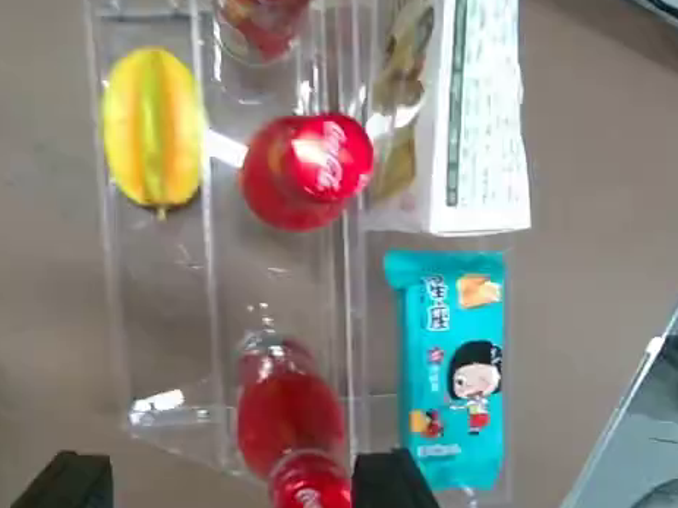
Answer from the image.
<question>How broad is the blue snack packet (mm)? Leave out the unit.</question>
<answer>48</answer>
<question>Find the true width of the yellow fruit. Measure in mm. Leave out the unit.</question>
<answer>66</answer>
<question>Estimate the distance from the camera to the yellow fruit. Measure in mm. Leave out the unit.</question>
<answer>358</answer>
